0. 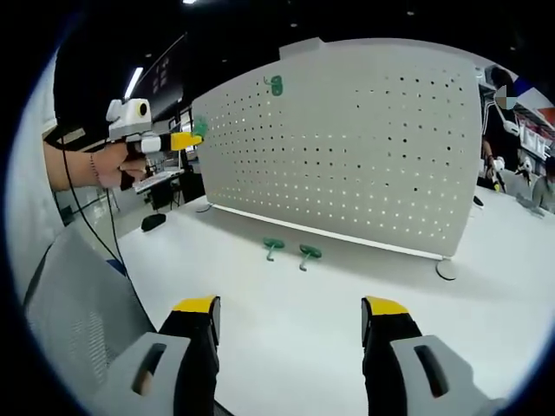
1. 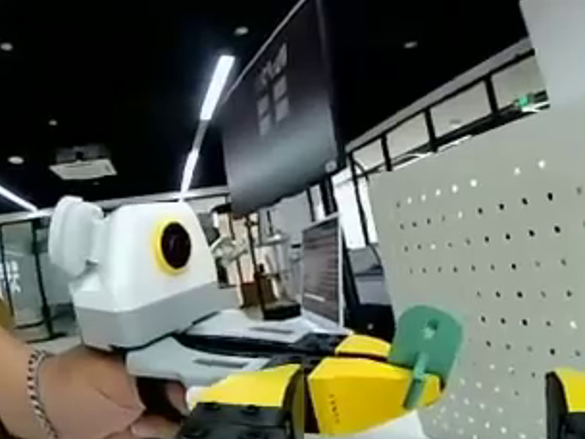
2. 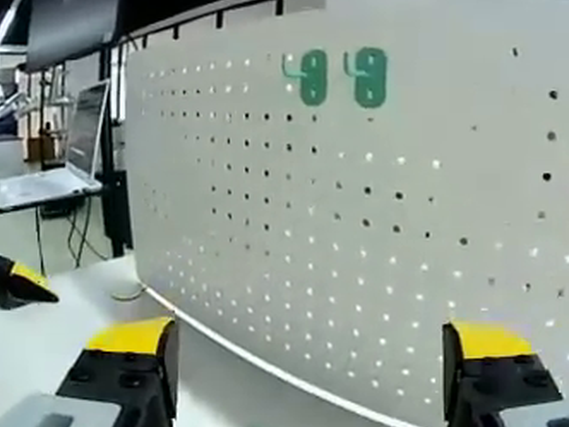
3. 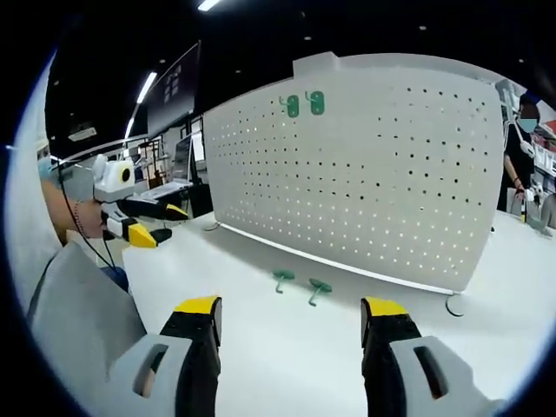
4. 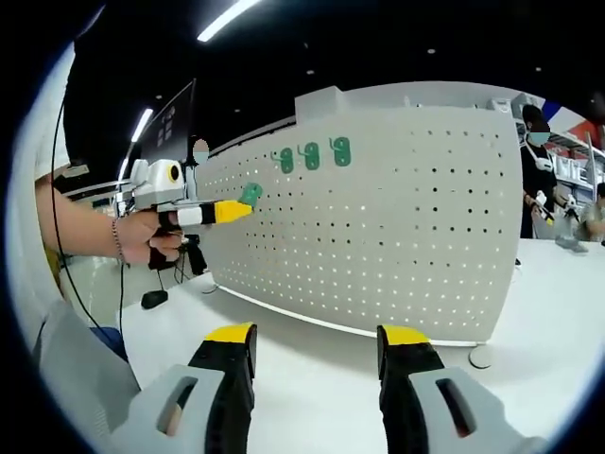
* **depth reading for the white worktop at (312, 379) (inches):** 9.4
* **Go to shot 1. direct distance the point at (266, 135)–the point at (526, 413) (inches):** 29.6
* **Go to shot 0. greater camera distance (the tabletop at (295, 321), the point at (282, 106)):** point at (282, 106)
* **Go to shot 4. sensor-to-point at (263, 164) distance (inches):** 14.1
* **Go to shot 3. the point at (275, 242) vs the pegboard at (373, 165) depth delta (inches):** 7.6
